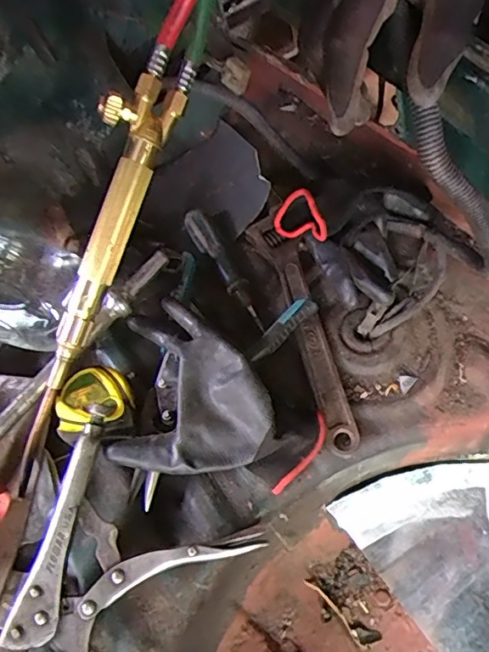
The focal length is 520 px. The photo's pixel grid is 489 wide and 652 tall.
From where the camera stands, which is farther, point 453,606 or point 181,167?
point 181,167

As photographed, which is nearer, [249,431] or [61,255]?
[249,431]

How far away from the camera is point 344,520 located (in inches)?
20.85

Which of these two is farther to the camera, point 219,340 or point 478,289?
point 478,289

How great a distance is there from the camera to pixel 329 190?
0.502 meters

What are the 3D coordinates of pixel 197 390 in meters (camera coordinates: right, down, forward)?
(-0.039, 0.054, 0.428)

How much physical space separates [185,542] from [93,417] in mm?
128

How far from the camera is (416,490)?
1.738 feet

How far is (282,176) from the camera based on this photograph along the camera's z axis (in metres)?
0.603

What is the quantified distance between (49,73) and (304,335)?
34.0 centimetres

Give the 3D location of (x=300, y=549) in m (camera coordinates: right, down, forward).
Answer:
(0.059, 0.233, 0.537)

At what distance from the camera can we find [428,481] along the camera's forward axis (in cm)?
52.9

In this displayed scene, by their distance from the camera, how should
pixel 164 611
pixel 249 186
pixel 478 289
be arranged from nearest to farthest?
pixel 164 611, pixel 478 289, pixel 249 186

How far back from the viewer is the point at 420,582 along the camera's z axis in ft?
1.660

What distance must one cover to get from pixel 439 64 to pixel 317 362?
0.869 ft

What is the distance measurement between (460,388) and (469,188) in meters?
0.210

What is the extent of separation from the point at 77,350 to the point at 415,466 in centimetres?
35.1

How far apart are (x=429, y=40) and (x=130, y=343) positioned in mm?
365

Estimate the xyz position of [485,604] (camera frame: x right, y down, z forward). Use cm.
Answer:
(22.8, 26.4, 48.8)

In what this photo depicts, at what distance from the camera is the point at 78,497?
0.407 meters

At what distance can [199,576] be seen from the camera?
0.420m

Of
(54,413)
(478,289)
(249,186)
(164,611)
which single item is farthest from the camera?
(249,186)

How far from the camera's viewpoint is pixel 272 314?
1.682 ft
